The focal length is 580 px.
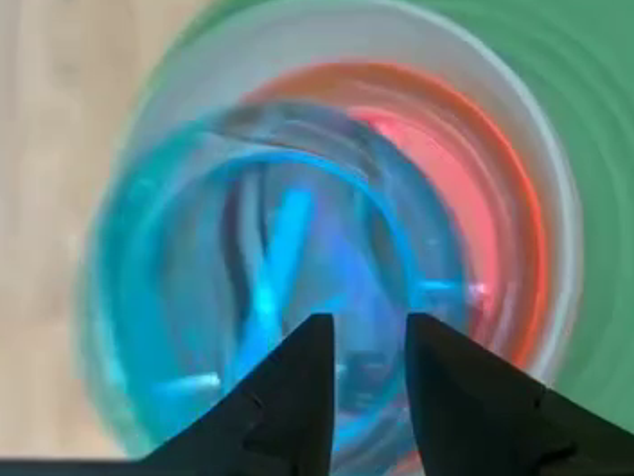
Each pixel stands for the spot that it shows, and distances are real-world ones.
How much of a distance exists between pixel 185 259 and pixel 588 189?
0.160 m

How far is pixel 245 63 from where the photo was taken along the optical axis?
247 mm

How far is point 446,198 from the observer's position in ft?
0.730

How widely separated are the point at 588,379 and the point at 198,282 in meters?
0.151

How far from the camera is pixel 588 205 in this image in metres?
0.218

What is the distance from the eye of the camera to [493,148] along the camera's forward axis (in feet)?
0.715

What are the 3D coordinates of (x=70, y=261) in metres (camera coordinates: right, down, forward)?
(-0.142, 0.014, 0.334)

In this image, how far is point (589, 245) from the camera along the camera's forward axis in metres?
0.214

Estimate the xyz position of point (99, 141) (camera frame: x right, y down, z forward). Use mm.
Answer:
(-125, -56, 336)

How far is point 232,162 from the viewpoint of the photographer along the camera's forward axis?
241mm

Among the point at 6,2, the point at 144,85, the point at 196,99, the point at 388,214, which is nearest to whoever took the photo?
the point at 388,214

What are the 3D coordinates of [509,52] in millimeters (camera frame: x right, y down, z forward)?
(77, -74, 234)

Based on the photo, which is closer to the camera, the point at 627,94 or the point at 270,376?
the point at 270,376

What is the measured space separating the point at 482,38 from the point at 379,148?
2.34 inches

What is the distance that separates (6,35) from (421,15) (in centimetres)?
29.2

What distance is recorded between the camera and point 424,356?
0.295 ft

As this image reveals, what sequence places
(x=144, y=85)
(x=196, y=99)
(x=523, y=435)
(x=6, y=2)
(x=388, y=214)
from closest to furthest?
(x=523, y=435) < (x=388, y=214) < (x=196, y=99) < (x=144, y=85) < (x=6, y=2)

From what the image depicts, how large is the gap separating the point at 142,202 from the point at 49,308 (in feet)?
0.447

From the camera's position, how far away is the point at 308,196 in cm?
23.3

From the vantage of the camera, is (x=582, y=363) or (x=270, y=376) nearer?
(x=270, y=376)

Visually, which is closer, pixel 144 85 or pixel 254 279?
pixel 254 279

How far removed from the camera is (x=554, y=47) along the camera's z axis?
0.228 metres

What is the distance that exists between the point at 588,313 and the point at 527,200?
1.84 inches
